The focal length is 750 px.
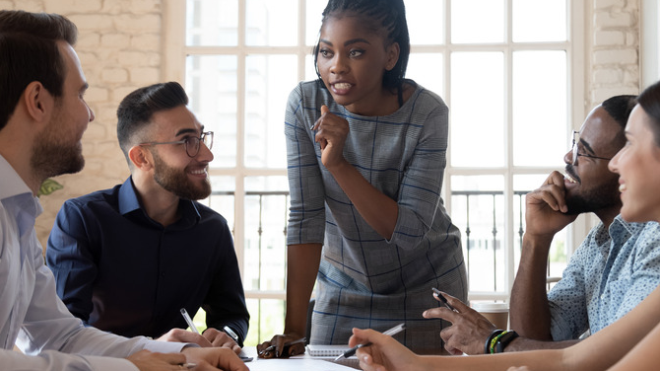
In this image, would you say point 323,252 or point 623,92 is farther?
point 623,92

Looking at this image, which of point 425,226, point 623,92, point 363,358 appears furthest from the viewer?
point 623,92

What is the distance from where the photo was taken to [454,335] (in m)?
1.60

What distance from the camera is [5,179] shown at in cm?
121

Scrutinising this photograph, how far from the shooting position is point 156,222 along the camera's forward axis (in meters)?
2.10

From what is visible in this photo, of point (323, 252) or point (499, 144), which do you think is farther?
point (499, 144)

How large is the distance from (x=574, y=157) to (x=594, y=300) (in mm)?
350

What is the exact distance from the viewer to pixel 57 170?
137 centimetres

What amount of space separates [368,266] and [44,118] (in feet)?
2.85

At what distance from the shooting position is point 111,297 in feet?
6.58

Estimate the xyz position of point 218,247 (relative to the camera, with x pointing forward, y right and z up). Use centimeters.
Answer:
(220, -33, -18)

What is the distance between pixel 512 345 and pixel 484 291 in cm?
253

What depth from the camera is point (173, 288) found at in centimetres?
208

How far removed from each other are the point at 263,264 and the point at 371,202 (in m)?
2.64

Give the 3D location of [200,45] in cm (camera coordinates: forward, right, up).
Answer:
(413, -71, 77)

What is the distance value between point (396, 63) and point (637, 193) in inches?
34.7

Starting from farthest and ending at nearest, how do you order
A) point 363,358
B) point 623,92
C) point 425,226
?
1. point 623,92
2. point 425,226
3. point 363,358

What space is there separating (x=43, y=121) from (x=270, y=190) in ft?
9.23

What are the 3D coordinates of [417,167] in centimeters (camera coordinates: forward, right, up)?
(180, 21, 4)

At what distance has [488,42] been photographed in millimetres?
3984

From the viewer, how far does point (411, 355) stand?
120cm

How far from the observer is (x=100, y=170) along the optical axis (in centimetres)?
399
